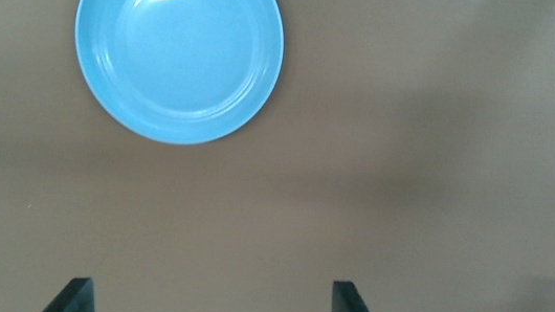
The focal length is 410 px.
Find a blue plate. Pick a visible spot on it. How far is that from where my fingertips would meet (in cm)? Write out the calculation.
Where the fingertips would meet: at (216, 290), depth ≈ 16.4 cm
Blue plate: at (179, 26), depth ≈ 40.3 cm
Ahead = object depth − fingertip depth = 40.3 − 16.4 = 23.9 cm
Right of the fingertips ≈ -5.3 cm
Down from the fingertips ≈ -17.5 cm
Distance = √(ahead² + right² + down²) = √(23.9² + (-5.3)² + (-17.5)²) = 30.1 cm
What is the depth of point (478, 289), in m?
0.50
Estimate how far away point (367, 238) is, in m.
0.47
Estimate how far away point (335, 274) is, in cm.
49.1
